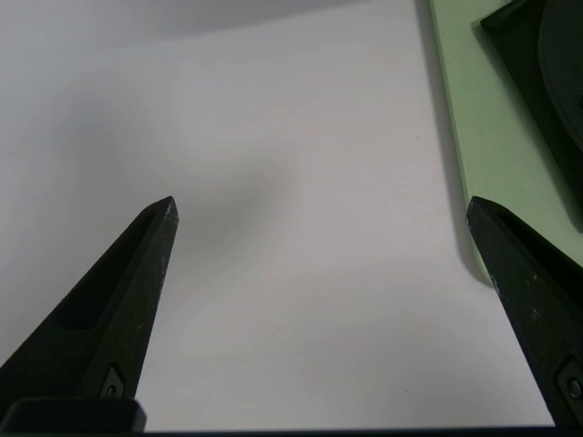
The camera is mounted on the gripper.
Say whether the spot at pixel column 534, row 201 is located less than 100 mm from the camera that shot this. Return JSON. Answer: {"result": false}
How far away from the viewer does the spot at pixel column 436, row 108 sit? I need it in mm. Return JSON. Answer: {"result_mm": 274}
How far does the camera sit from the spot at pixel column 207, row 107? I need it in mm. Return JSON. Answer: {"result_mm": 289}
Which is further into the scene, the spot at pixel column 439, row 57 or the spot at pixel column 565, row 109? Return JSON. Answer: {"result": "spot at pixel column 439, row 57"}
